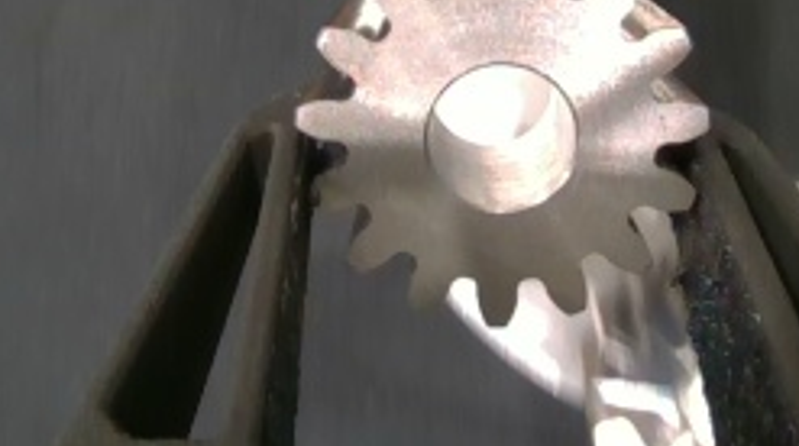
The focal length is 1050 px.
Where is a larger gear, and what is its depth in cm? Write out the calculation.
Pixel: (506, 124)
Edges: (326, 174), (654, 85)
Apparent size = √((654 - 326)² + (174 - 85)²) = 340 px
Real size ≈ 3.4 cm
Depth = focal length × real size / apparent size = 1050 × 3.4 / 340 = 10.5 cm
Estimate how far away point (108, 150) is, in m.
0.199
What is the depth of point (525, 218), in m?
0.108
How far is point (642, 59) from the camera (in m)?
0.104
